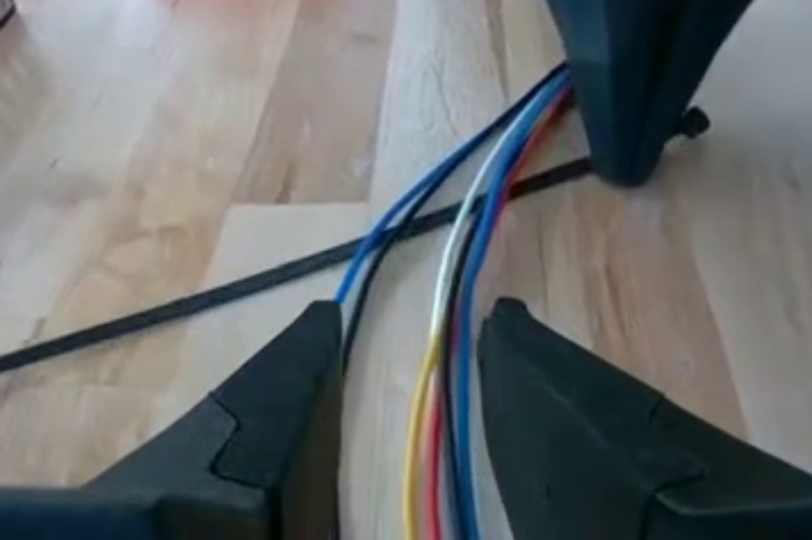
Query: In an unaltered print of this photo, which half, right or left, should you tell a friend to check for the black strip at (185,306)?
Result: left
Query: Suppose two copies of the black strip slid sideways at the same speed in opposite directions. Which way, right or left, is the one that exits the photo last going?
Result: right
